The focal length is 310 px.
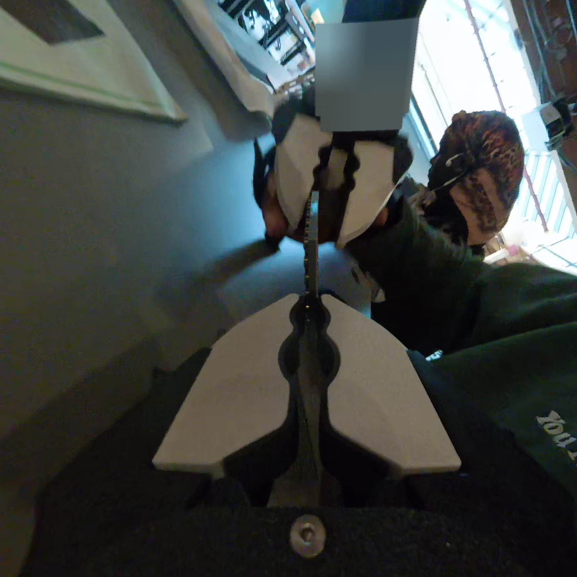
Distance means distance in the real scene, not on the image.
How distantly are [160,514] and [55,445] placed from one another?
92mm

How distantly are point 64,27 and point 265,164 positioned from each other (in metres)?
0.169

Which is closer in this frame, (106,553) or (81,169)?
(106,553)

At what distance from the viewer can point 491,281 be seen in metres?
0.369

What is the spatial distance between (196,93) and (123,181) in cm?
23.1

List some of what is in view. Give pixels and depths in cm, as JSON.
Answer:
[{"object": "thin dark studded lego plate", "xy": [311, 254], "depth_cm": 12.8}, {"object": "grey table", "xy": [61, 229], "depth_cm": 16.7}]

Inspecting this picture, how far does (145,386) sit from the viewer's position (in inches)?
6.19

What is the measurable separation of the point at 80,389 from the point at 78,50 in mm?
236

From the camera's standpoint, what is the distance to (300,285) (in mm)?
377

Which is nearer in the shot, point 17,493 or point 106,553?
point 106,553

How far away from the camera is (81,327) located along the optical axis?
0.149 metres

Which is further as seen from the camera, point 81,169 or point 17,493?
point 81,169

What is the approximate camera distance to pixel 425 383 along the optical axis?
0.078 metres

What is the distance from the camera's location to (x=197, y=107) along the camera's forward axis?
37.9cm

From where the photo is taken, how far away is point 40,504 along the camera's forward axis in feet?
0.345

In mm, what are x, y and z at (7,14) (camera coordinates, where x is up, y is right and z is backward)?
(151, -155, -208)

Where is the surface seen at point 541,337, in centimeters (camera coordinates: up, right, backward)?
(-4.5, 23.0, -26.1)

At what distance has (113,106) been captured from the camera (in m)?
0.246
